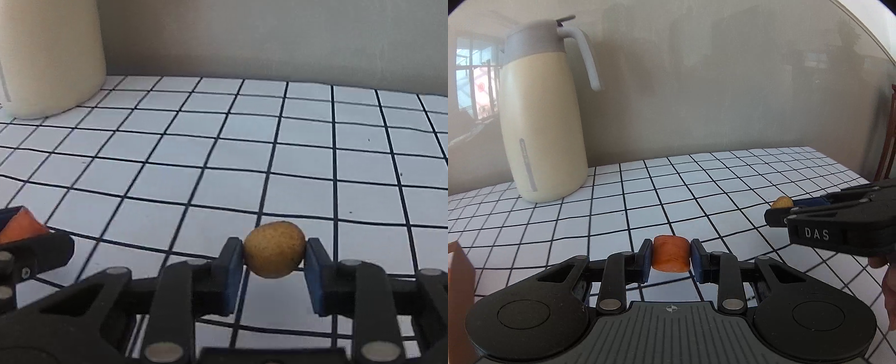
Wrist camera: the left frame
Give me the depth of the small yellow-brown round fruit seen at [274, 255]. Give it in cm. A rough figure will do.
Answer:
13
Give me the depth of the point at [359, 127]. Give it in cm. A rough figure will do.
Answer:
29
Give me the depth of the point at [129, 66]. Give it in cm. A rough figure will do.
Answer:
44
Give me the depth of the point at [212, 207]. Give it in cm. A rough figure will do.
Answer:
23
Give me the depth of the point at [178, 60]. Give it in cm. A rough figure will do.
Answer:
43
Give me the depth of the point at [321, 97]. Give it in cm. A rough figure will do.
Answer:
34
